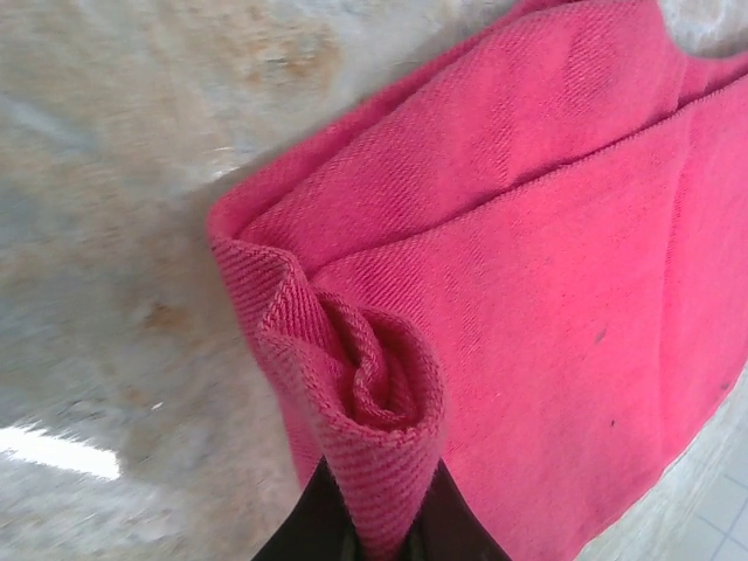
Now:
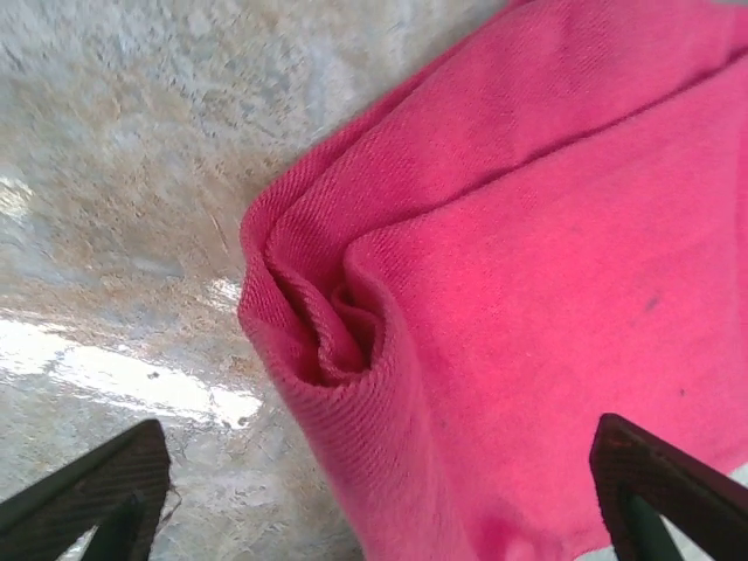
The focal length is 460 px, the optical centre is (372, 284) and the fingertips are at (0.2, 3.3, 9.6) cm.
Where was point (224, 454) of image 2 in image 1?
[118, 456]
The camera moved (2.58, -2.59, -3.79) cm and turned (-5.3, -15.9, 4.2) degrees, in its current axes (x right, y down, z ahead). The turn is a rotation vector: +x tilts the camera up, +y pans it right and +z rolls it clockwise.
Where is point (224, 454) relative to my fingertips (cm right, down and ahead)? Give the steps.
Match in image 1: (118, 456)
Lens distortion: small
Corrected for the turn = (118, 456) rotated by (5.3, 15.9, -4.2) degrees = (280, 406)
Parallax in x = 280 − 224 = 56 px
Pixels from centre = 280 − 372 = -92 px
Depth = (focal length × move right − pixels from centre × move ahead) ÷ parallax = (460 × 2.58 − (-92) × (-3.79)) ÷ 56 = (1186.8 − 348.68) ÷ 56 = 838.12 ÷ 56 = 15.0 cm
Right of the camera = (x − centre x) × depth ÷ focal length = (224 − 372) × 15.0 ÷ 460 = -4.8 cm
Down from the camera = (y − centre y) × depth ÷ focal length = (454 − 284) × 15.0 ÷ 460 = 5.5 cm
From the fingertips = (right, down, depth) − fingertips = (-4.8, 5.5, 15.0) − (0.2, 3.3, 9.6) = (-5.0, 2.2, 5.4) cm
Would the fingertips close on that exact spot? no
